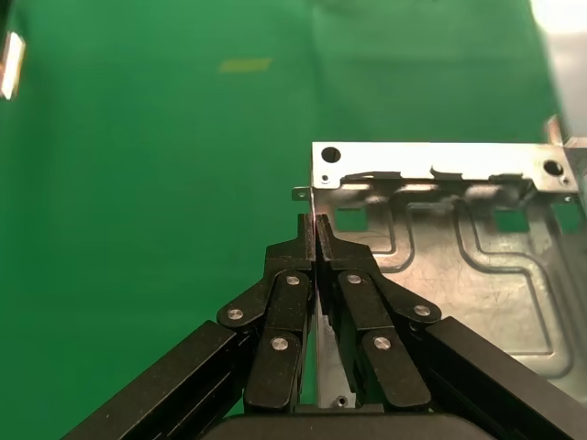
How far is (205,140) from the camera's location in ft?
1.319

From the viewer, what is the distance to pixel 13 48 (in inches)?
16.85

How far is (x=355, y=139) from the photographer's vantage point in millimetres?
404

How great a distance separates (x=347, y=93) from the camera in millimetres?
423

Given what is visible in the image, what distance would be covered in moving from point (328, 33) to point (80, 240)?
340 mm

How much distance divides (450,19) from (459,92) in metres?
0.101

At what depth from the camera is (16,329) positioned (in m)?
0.338

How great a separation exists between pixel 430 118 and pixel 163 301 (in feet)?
1.038

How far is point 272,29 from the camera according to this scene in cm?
45.2

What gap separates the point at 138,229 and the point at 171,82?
0.165 metres

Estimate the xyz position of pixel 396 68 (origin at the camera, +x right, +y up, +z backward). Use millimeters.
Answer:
(112, 165, -436)

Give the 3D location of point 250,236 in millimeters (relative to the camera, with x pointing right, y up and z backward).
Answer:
(-39, -15, -368)

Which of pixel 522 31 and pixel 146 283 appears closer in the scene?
pixel 146 283

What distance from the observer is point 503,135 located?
0.407 metres

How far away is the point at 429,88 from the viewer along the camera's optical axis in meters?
0.427

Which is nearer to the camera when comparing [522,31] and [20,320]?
[20,320]

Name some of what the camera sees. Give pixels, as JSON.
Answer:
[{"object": "plate", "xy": [470, 276]}]
